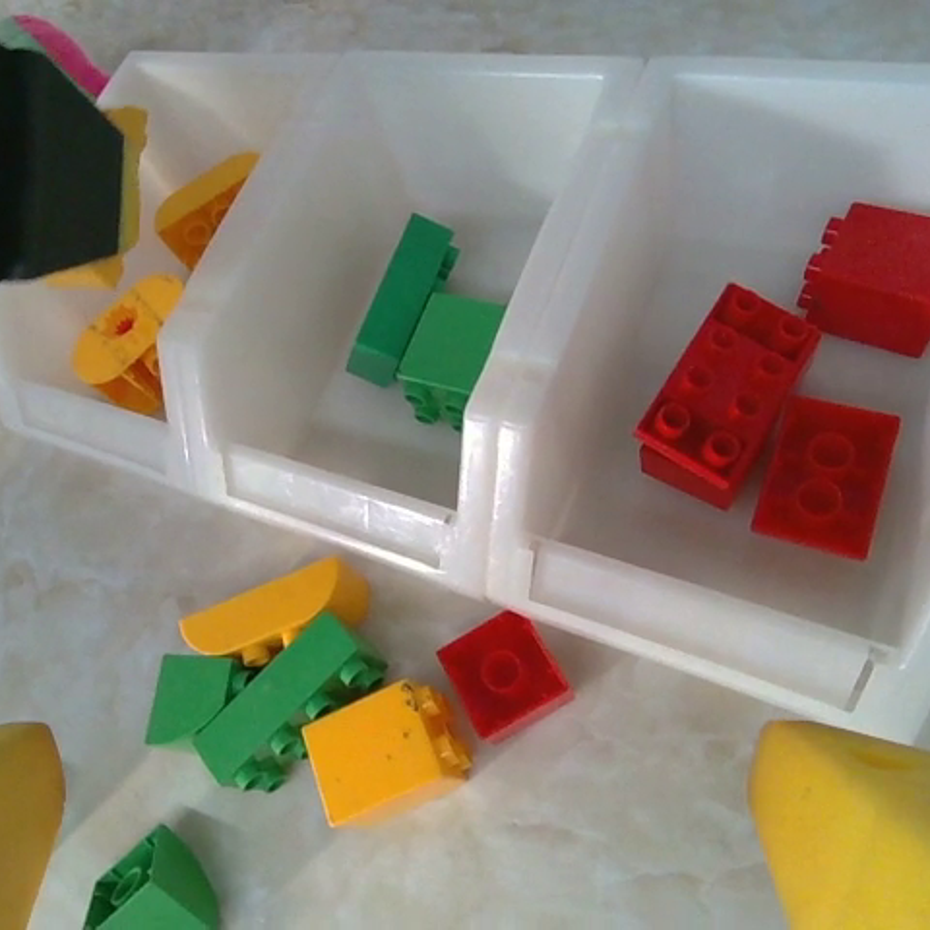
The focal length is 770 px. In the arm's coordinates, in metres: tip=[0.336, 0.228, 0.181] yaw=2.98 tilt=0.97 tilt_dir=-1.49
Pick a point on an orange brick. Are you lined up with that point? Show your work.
Orange brick: pixel (384, 750)
Spot straight below the gripper: (585, 823)
Offset right in the image ≈ -0.054 m
Offset up in the image ≈ 0.020 m
Image right, in the arm's axes = (cos(yaw), sin(yaw)) = (cos(2.98), sin(2.98)) = (-0.987, 0.161)
Image up, in the arm's axes = (-sin(yaw), cos(yaw)) = (-0.161, -0.987)
Move = offset right × image right + offset up × image up = -0.054 × (-0.987, 0.161) + 0.020 × (-0.161, -0.987) = (0.050, -0.028) m
Target = tip + move = (0.336, 0.228) + (0.050, -0.028) = (0.386, 0.200) m
Length of the move = √(0.050² + (-0.028)²) = 0.057 m
Lined up (within 0.02 m)? 0.057 ≥ 0.02, so no
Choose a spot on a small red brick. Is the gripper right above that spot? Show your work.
Small red brick: pixel (504, 675)
Spot straight below the gripper: (585, 823)
Offset right in the image ≈ -0.017 m
Offset up in the image ≈ 0.043 m
Image right, in the arm's axes = (cos(yaw), sin(yaw)) = (cos(2.98), sin(2.98)) = (-0.987, 0.161)
Image up, in the arm's axes = (-sin(yaw), cos(yaw)) = (-0.161, -0.987)
Move = offset right × image right + offset up × image up = -0.017 × (-0.987, 0.161) + 0.043 × (-0.161, -0.987) = (0.010, -0.045) m
Target = tip + move = (0.336, 0.228) + (0.010, -0.045) = (0.346, 0.183) m
Length of the move = √(0.010² + (-0.045)²) = 0.046 m
Lined up (within 0.02 m)? 0.046 ≥ 0.02, so no
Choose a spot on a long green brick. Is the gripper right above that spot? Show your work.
Long green brick: pixel (278, 698)
Spot straight below the gripper: (585, 823)
Offset right in the image ≈ -0.091 m
Offset up in the image ≈ 0.038 m
Image right, in the arm's axes = (cos(yaw), sin(yaw)) = (cos(2.98), sin(2.98)) = (-0.987, 0.161)
Image up, in the arm's axes = (-sin(yaw), cos(yaw)) = (-0.161, -0.987)
Move = offset right × image right + offset up × image up = -0.091 × (-0.987, 0.161) + 0.038 × (-0.161, -0.987) = (0.084, -0.052) m
Target = tip + move = (0.336, 0.228) + (0.084, -0.052) = (0.420, 0.176) m
Length of the move = √(0.084² + (-0.052)²) = 0.099 m
Lined up (within 0.02 m)? 0.099 ≥ 0.02, so no
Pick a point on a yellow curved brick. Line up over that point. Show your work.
Yellow curved brick: pixel (278, 605)
Spot straight below the gripper: (585, 823)
Offset right in the image ≈ -0.092 m
Offset up in the image ≈ 0.070 m
Image right, in the arm's axes = (cos(yaw), sin(yaw)) = (cos(2.98), sin(2.98)) = (-0.987, 0.161)
Image up, in the arm's axes = (-sin(yaw), cos(yaw)) = (-0.161, -0.987)
Move = offset right × image right + offset up × image up = -0.092 × (-0.987, 0.161) + 0.070 × (-0.161, -0.987) = (0.080, -0.084) m
Target = tip + move = (0.336, 0.228) + (0.080, -0.084) = (0.416, 0.144) m
Length of the move = √(0.080² + (-0.084)²) = 0.116 m
Lined up before the move (within 0.02 m)? 0.116 ≥ 0.02, so no
